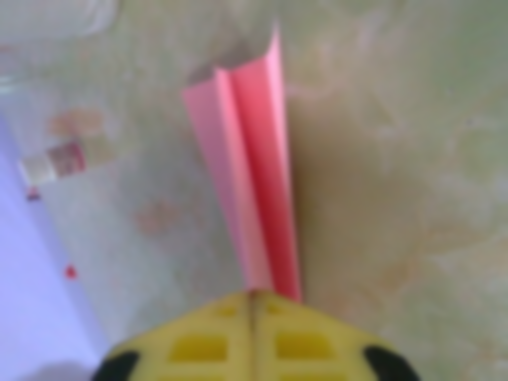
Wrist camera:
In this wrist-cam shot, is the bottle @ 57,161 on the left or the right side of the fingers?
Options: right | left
left
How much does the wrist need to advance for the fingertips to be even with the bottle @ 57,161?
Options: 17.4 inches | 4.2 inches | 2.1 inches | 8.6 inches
8.6 inches
